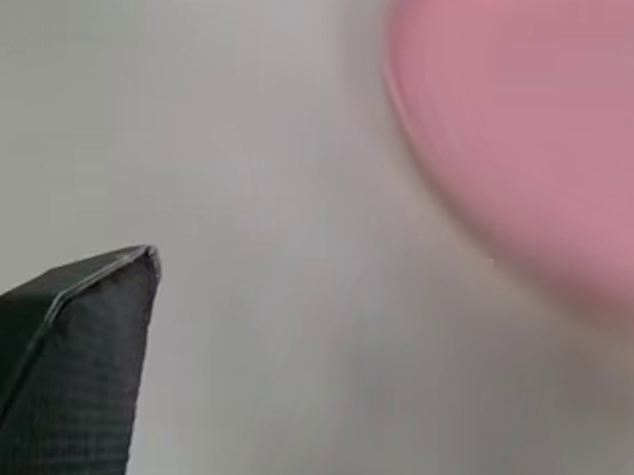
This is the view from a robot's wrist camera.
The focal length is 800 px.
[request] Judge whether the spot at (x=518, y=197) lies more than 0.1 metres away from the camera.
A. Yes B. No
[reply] A.
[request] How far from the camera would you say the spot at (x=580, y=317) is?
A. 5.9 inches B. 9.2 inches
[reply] B.
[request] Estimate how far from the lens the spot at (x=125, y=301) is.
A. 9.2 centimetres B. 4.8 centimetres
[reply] A.
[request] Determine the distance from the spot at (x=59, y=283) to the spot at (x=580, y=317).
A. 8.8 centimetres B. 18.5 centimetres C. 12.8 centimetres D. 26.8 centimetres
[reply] B.
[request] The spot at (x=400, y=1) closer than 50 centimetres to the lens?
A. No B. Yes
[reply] B.
